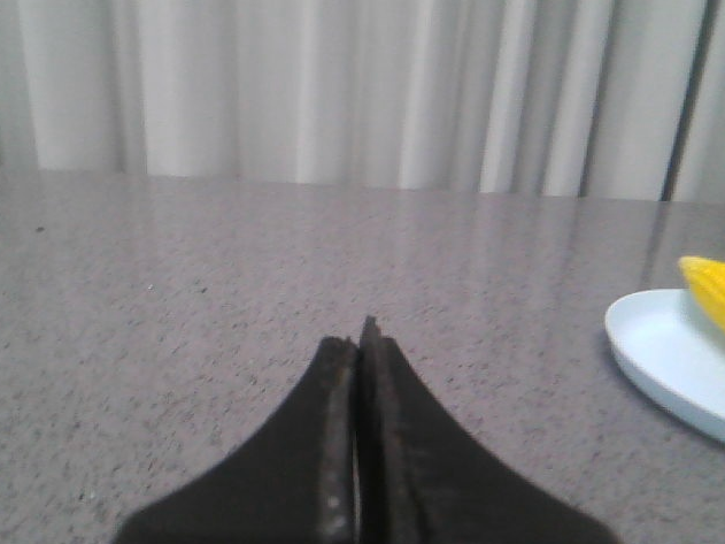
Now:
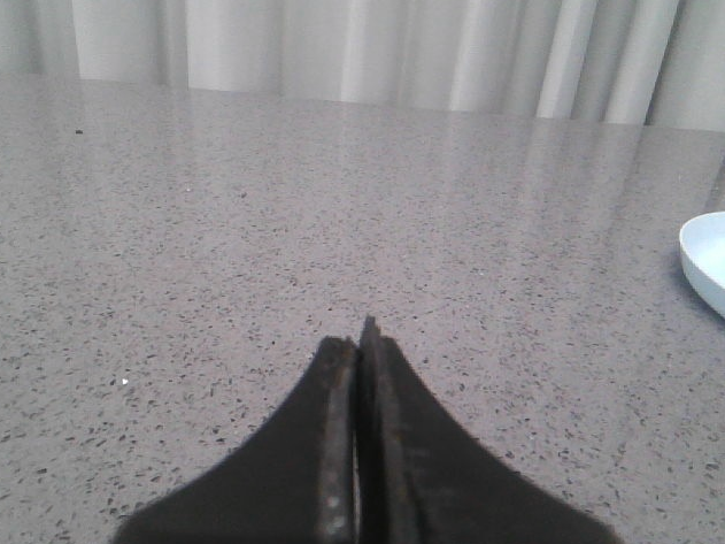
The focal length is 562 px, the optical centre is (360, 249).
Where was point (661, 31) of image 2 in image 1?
[586, 113]
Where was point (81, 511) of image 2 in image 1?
out of view
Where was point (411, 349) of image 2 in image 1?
hidden
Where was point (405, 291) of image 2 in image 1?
hidden
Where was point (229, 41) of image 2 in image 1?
[187, 131]
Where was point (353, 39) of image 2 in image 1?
[306, 126]
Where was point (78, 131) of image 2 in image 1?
[40, 229]
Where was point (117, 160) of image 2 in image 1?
[79, 258]
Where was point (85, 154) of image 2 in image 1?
[47, 253]
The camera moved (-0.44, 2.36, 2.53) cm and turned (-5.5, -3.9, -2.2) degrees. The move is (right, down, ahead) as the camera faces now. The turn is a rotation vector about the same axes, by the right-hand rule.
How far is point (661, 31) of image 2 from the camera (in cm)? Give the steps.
Same point in image 1: (586, 113)
Lens distortion: small
With the camera's turn undone = (586, 113) rotated by (5.5, 3.9, 2.2) degrees = (646, 59)
Shift in y = 59 - 31 = 28 px
Pixels from centre = 59 - 249 = -190 px
Depth = (focal length · move down - pixels from centre · move ahead) / shift = (562 · 2.36 - (-190) · 2.53) / 28 = (1326.32 - (-480.7)) / 28 = 1807.02 / 28 = 64.5 cm
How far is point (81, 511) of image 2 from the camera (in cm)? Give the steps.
Same point in image 1: out of view, so can't triangulate
Depth by eye ≈ 16.5 cm
